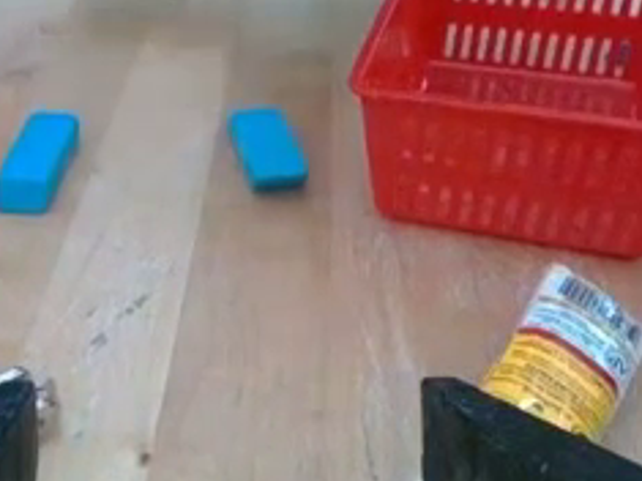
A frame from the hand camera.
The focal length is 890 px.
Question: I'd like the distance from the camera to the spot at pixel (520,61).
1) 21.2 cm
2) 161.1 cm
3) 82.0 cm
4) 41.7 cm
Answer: 4)

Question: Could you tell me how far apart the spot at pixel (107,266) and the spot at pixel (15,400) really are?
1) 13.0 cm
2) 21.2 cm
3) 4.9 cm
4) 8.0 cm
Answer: 2)

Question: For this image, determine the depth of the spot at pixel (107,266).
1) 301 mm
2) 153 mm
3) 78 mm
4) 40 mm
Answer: 1)

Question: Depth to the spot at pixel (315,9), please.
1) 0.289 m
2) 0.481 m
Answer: 2)

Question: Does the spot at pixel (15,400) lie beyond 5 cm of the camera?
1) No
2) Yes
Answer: 2)

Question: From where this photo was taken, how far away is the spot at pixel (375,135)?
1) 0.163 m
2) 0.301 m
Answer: 2)

